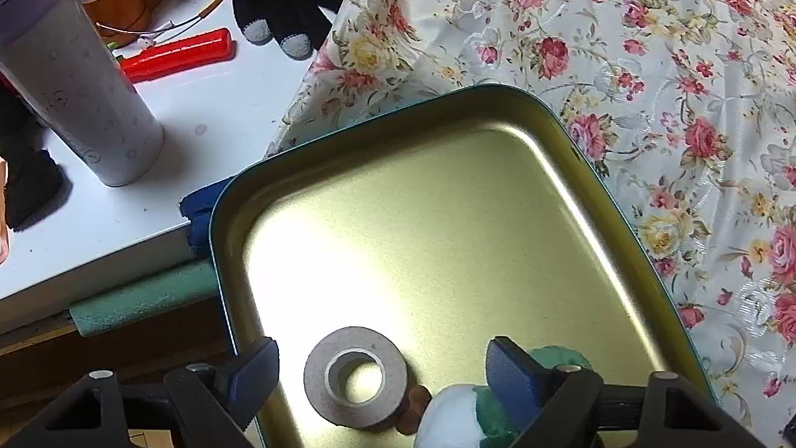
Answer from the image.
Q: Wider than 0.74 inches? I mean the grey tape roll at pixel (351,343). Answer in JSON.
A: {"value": true}
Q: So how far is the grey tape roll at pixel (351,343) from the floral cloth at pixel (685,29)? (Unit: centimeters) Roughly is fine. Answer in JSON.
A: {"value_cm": 26}
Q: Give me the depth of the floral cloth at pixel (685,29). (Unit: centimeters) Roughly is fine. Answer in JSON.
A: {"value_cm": 21}
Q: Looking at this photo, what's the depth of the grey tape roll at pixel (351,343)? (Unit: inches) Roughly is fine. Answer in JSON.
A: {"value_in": 8}
